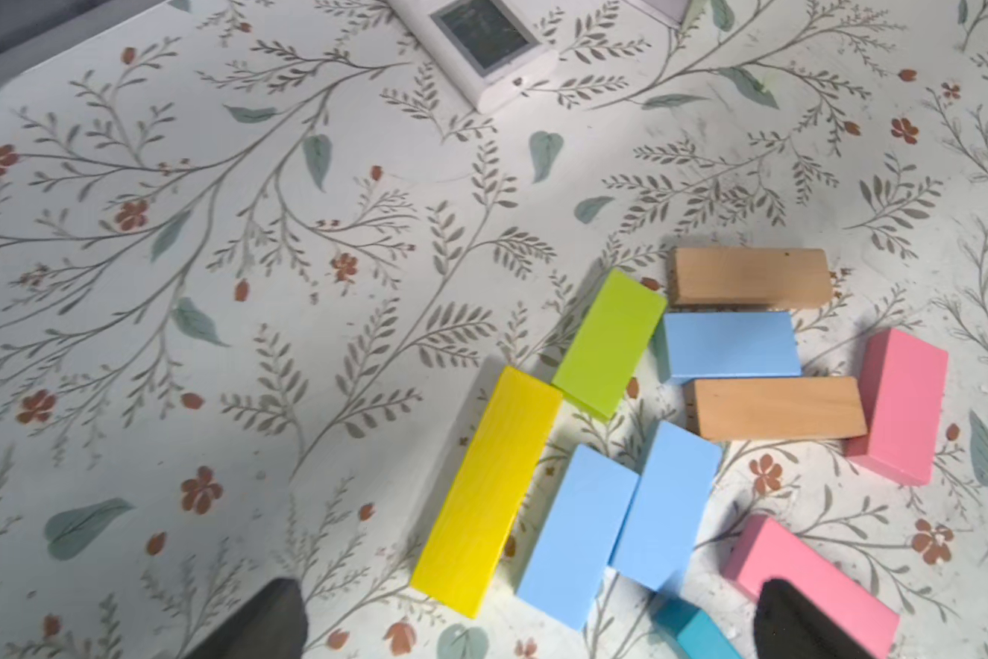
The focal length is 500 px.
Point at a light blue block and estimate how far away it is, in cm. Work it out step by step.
Position in the image: (559, 585)
Edge pixels: (544, 523), (611, 549)
Size in the image = √((611 - 544)² + (549 - 523)²) = 72 px
True size ≈ 2.8 cm
Distance from the camera = focal length × true size / size in the image = 500 × 2.8 / 72 = 19.4 cm
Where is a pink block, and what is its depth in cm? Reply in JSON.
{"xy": [768, 554], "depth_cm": 20.3}
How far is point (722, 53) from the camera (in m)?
0.300
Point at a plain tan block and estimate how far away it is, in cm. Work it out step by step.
Position in the image: (733, 407)
Edge pixels: (687, 411), (862, 407)
Size in the image = √((862 - 687)² + (411 - 407)²) = 175 px
True size ≈ 8.0 cm
Distance from the camera = focal length × true size / size in the image = 500 × 8.0 / 175 = 22.9 cm
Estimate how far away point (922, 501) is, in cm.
22.7
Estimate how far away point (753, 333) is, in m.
0.233
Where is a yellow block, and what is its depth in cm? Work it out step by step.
Position in the image: (455, 563)
Edge pixels: (455, 478), (520, 505)
Size in the image = √((520 - 455)² + (505 - 478)²) = 70 px
True size ≈ 2.8 cm
Distance from the camera = focal length × true size / size in the image = 500 × 2.8 / 70 = 20.0 cm
